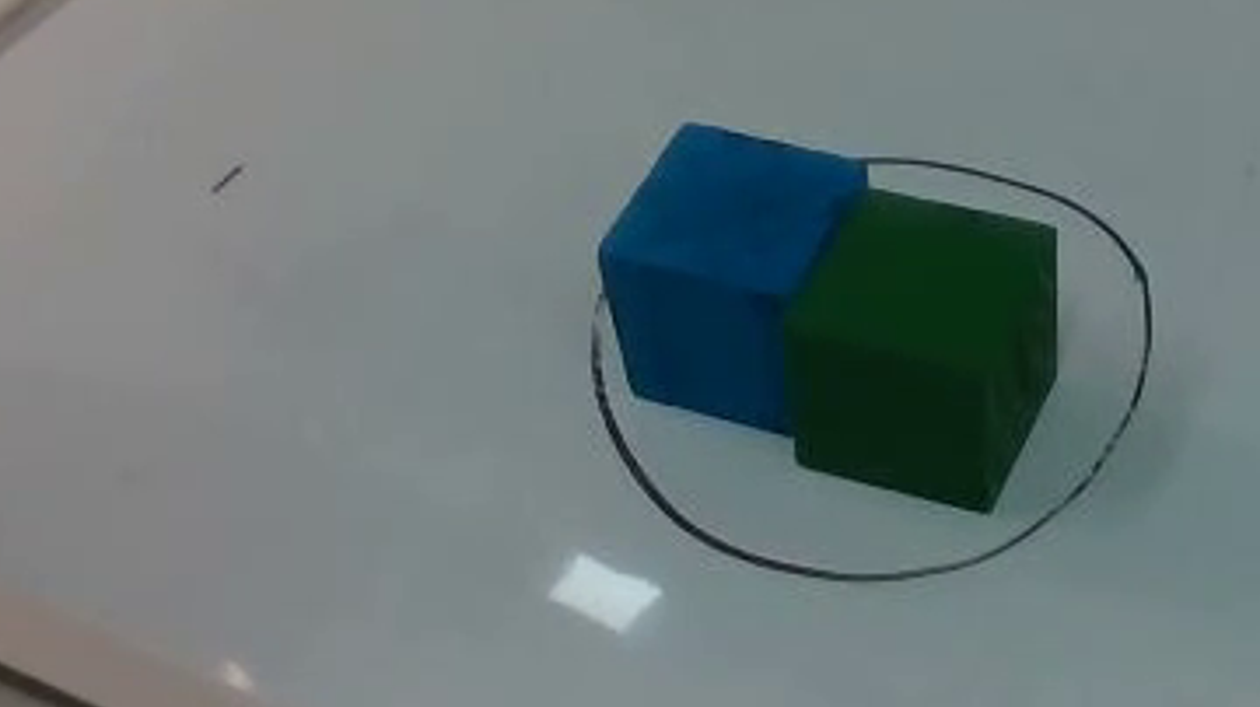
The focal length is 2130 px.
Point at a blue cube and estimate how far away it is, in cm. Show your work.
Location: (726, 260)
Opposite edges: (671, 404), (758, 142)
Size in pixels = √((758 - 671)² + (404 - 142)²) = 276 px
Real size ≈ 6.6 cm
Distance = focal length · real size / size in pixels = 2130 · 6.6 / 276 = 50.9 cm
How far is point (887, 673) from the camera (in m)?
0.465
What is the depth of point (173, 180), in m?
0.593
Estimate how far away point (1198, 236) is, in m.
0.554
